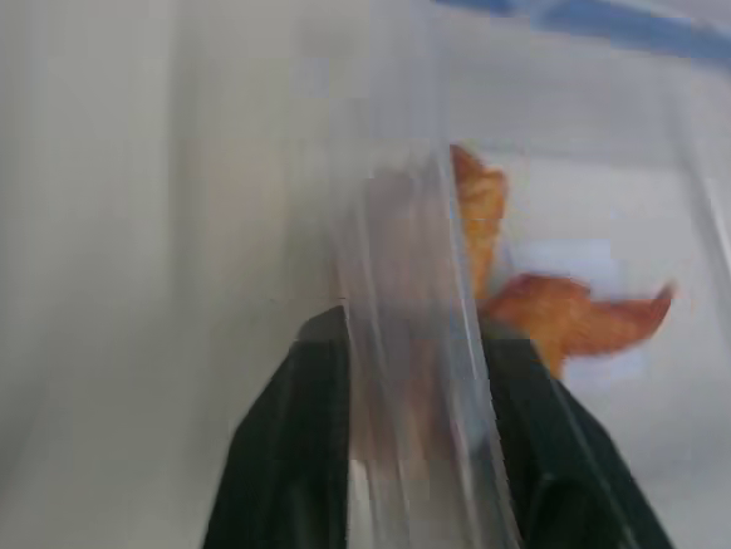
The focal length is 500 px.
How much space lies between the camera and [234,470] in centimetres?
6.4

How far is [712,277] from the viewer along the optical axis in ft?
0.639

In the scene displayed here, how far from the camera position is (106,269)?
11.8 centimetres

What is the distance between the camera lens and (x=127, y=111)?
128mm

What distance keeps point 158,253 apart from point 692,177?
0.205 metres

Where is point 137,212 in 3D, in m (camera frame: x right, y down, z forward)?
(-0.057, -0.015, 0.123)

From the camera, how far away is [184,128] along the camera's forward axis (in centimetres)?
13.2

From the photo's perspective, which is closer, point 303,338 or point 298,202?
point 303,338

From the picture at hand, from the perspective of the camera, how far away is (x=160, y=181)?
0.417 feet

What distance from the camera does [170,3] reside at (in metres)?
0.139

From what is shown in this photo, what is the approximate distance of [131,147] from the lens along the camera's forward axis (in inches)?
4.98

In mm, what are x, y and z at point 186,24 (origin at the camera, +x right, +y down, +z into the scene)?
(-50, -70, 139)

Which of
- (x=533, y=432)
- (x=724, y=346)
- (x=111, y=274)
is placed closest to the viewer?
(x=533, y=432)

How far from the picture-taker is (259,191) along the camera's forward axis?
13.5 centimetres

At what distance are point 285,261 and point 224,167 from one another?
3.0 cm

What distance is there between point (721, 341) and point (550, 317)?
11.3cm

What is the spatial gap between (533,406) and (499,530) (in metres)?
0.019

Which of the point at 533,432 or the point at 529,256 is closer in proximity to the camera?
the point at 533,432

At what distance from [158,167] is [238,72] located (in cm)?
3.7

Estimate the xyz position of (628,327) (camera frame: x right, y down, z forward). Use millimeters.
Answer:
(79, 16, 146)

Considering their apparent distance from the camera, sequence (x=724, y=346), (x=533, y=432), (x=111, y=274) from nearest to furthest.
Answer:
(x=533, y=432)
(x=111, y=274)
(x=724, y=346)

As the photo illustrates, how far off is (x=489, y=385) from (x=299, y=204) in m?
0.082

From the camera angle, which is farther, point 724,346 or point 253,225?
point 724,346
